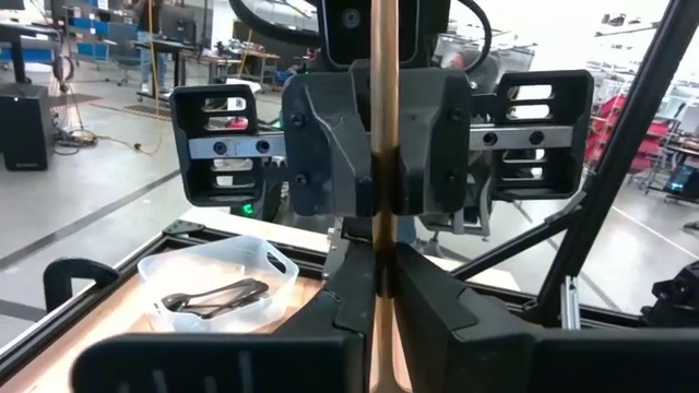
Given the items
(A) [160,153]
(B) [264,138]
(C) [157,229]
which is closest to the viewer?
(B) [264,138]

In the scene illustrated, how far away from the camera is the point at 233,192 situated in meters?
0.18

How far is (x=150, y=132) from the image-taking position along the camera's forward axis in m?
4.23

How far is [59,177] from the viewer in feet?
9.14

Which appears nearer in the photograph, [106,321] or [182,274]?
[106,321]

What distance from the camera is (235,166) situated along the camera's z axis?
174 millimetres

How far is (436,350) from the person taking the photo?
6.6 cm

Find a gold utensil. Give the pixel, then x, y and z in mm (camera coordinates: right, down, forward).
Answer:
(381, 131), at (8, -18, 95)

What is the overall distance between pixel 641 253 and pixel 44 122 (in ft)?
17.45

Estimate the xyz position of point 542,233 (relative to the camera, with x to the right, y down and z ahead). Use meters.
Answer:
(0.326, 0.058, 0.602)

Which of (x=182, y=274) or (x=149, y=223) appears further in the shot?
(x=149, y=223)

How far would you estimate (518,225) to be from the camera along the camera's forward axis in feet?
10.99

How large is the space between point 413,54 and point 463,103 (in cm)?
4.9

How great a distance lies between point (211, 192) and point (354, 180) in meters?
0.11

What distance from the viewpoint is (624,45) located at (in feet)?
14.79

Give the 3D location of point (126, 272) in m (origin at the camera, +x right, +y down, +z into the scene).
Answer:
(-0.357, 0.116, 0.555)

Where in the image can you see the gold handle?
(381,262)

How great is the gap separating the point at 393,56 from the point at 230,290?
55.7 cm

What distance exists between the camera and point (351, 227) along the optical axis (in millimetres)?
614
